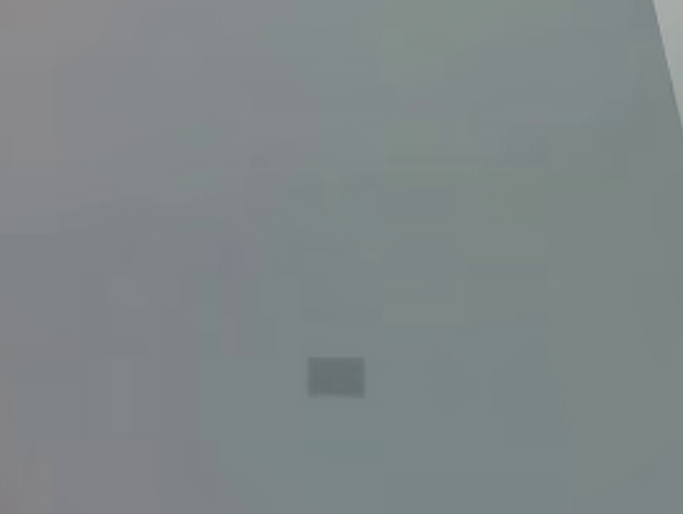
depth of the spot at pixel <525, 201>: 78.9 centimeters
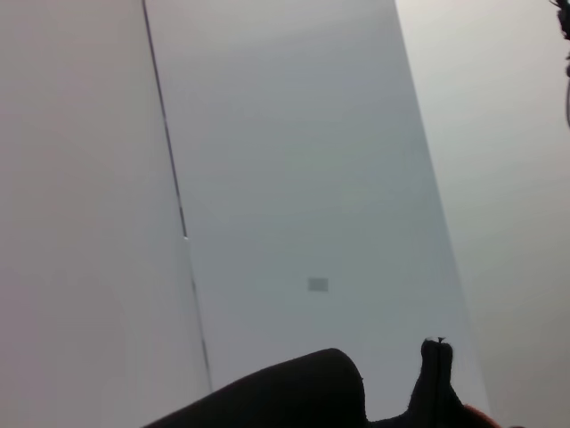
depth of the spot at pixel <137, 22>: 90.4 centimeters
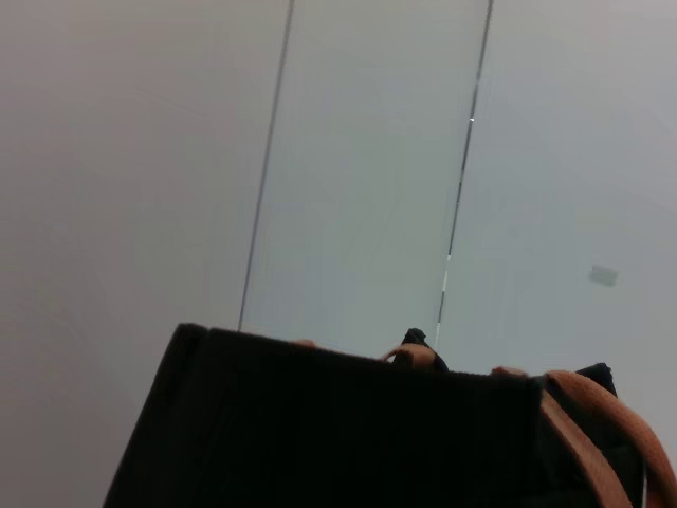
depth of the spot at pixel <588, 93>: 82.5 centimeters
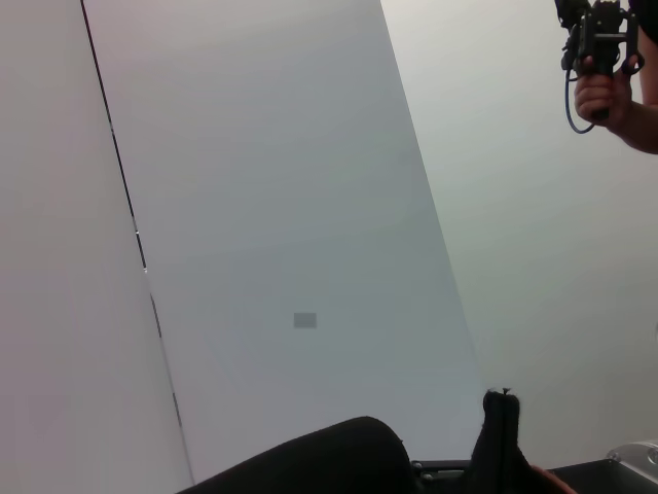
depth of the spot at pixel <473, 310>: 161.2 centimeters
